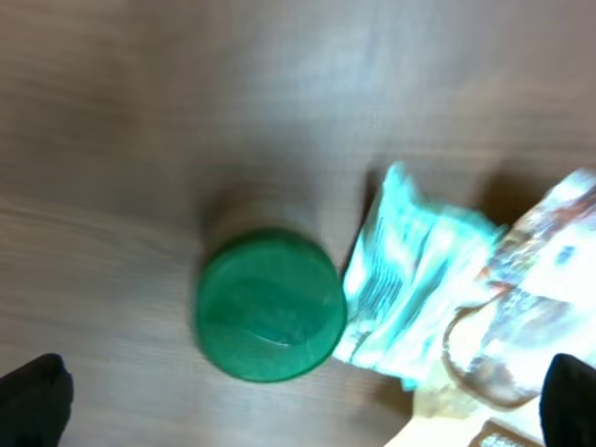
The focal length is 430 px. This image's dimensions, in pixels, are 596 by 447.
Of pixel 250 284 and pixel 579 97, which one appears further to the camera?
pixel 579 97

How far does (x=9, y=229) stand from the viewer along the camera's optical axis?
0.237 metres

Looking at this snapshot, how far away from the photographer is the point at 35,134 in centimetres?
22.5

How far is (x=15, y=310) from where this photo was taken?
252 millimetres

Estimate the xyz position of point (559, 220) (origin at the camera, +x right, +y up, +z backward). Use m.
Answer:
(0.138, 0.002, -0.231)

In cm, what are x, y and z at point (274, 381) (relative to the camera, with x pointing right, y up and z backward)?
(-1.1, -7.0, -18.9)

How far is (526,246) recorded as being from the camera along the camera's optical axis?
0.773 feet

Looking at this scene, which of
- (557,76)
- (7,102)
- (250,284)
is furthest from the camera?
(557,76)

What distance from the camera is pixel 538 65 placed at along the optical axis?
0.246 meters

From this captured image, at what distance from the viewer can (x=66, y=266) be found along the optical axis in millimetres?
248

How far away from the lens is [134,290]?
10.12 inches

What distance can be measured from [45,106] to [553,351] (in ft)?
1.095

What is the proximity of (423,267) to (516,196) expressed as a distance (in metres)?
0.085

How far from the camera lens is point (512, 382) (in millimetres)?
288

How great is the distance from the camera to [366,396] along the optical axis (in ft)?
0.983

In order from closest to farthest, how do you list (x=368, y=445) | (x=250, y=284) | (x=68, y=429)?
1. (x=250, y=284)
2. (x=68, y=429)
3. (x=368, y=445)

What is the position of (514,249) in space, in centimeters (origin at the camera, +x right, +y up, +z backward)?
(11.8, -1.4, -23.8)

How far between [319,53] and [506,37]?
10.4 centimetres

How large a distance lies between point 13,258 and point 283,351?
0.569 ft

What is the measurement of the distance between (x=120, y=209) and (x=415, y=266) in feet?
0.552

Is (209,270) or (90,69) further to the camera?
(90,69)

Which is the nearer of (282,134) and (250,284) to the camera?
(250,284)

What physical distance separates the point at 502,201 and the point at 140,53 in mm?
226
